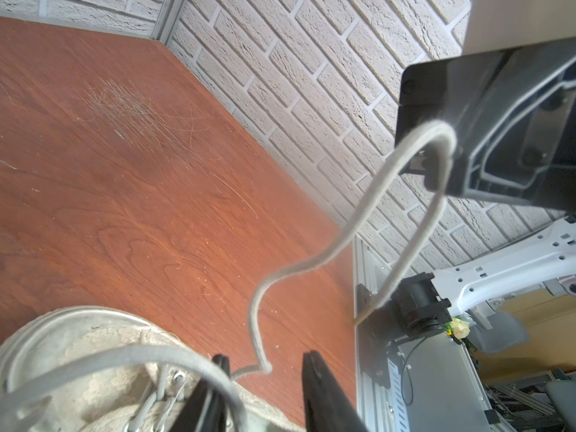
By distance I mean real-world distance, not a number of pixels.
Report the point-to-point distance between pixel (283, 247) and pixel (30, 259).
=> Approximately 33.5 cm
Okay, pixel (158, 301) versus pixel (353, 331): which one's closer to the camera?
=> Pixel (158, 301)
Pixel (283, 247) is further than pixel (274, 380) by how much?
=> Approximately 16.3 cm
Depth reading at pixel (30, 259)?
=> Approximately 18.5 cm
depth of pixel (65, 125)
=> Approximately 27.5 cm
